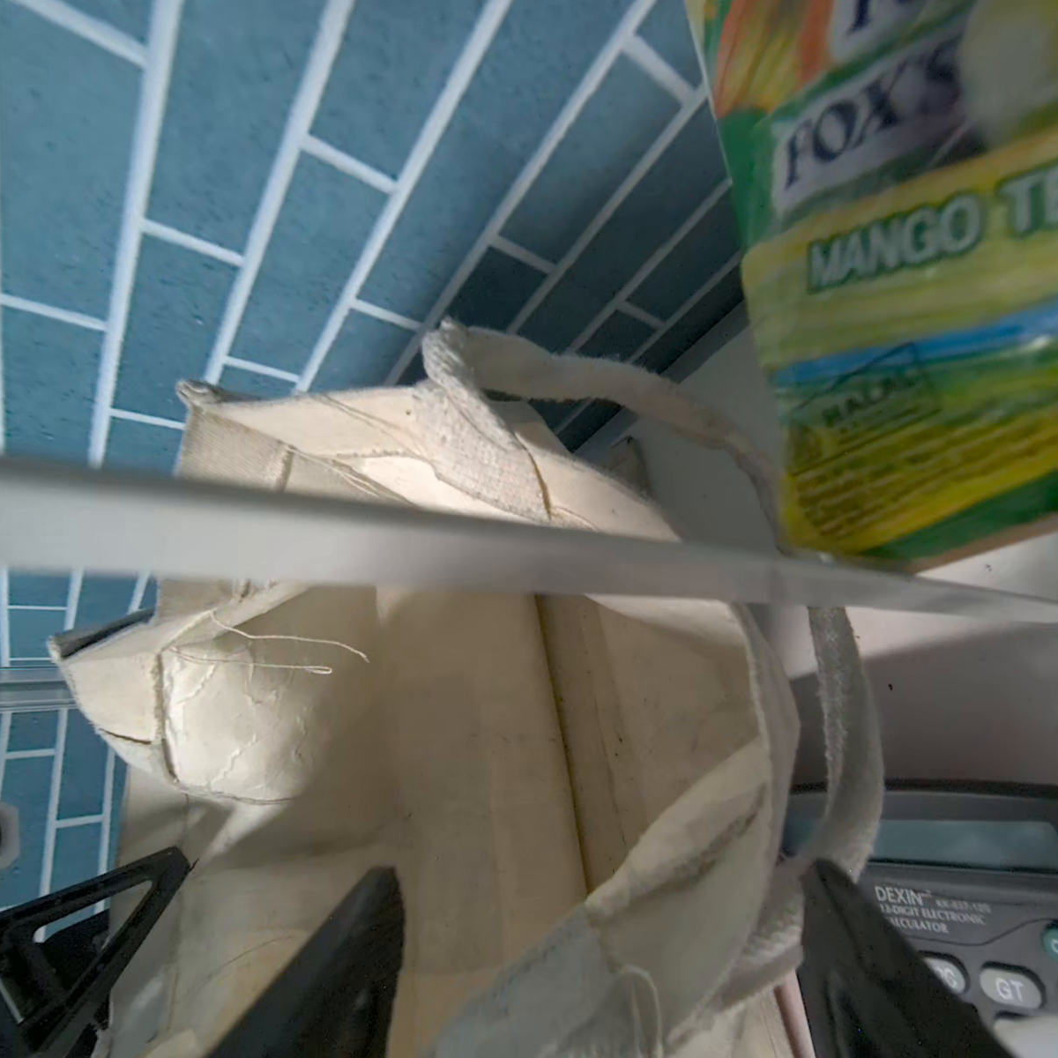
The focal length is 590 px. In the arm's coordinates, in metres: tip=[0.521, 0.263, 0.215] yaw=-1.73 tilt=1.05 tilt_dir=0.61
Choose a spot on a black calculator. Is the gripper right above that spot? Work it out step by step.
Black calculator: at (991, 875)
Spot straight below the gripper: (950, 787)
Error right in the picture ~ 0.003 m
Error up in the picture ~ -0.027 m
Picture right, in the arm's axes = (cos(yaw), sin(yaw)) = (cos(-1.73), sin(-1.73)) = (-0.159, -0.987)
Picture up, in the arm's axes = (-sin(yaw), cos(yaw)) = (0.987, -0.159)
Move = error right * picture right + error up * picture up = 0.003 * (-0.159, -0.987) + (-0.027) * (0.987, -0.159) = (-0.027, 0.001) m
Goal = tip + move = (0.521, 0.263) + (-0.027, 0.001) = (0.494, 0.264) m
Length of the move = sqrt((-0.027)**2 + 0.001**2) = 0.027 m
Lined up (within 0.02 m)? 0.027 >= 0.02, so no
